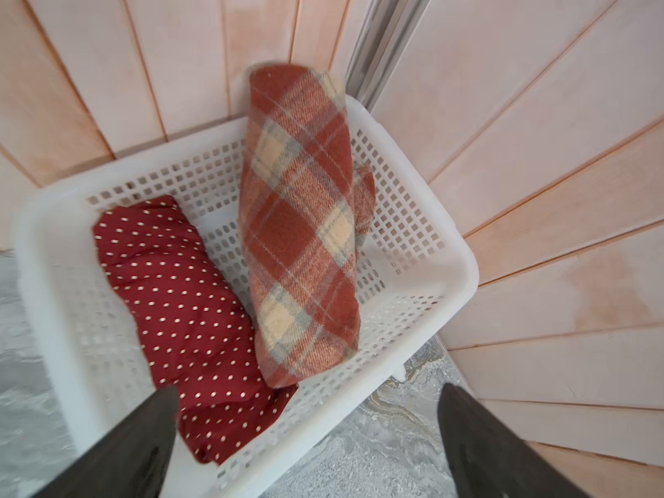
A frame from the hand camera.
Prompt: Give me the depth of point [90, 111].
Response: 20.4 cm

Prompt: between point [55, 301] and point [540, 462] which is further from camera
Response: point [55, 301]

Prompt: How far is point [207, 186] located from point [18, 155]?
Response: 14.4 cm

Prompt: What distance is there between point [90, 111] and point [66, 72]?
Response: 3.0 cm

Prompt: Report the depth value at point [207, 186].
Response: 29.5 cm

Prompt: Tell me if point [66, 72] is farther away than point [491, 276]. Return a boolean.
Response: false

